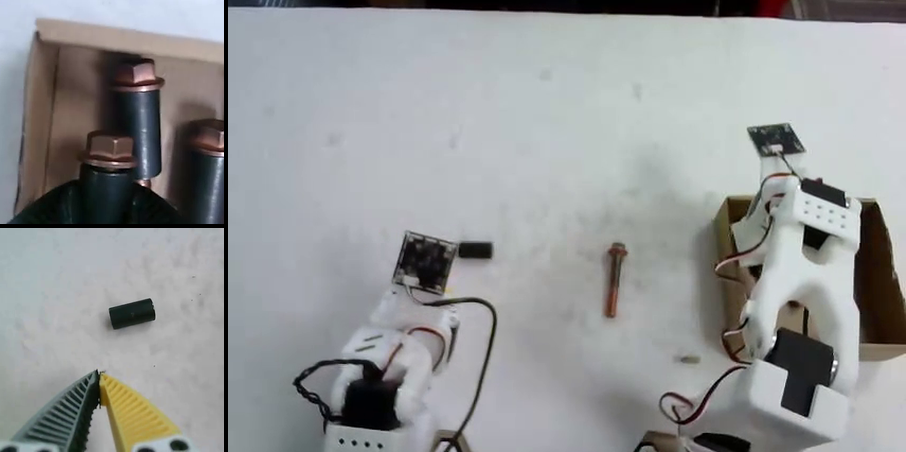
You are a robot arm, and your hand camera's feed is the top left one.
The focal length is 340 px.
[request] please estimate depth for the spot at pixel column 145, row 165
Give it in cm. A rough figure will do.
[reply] ~13 cm
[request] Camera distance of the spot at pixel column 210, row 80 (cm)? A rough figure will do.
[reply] ~15 cm
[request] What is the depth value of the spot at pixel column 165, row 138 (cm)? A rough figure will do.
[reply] ~16 cm
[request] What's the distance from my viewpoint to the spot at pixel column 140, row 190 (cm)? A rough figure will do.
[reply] ~13 cm
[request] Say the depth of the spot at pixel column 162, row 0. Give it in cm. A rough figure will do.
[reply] ~14 cm
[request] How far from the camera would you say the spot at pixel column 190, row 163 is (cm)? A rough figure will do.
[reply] ~15 cm
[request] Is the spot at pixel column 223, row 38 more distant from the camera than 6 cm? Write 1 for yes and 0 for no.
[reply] 1
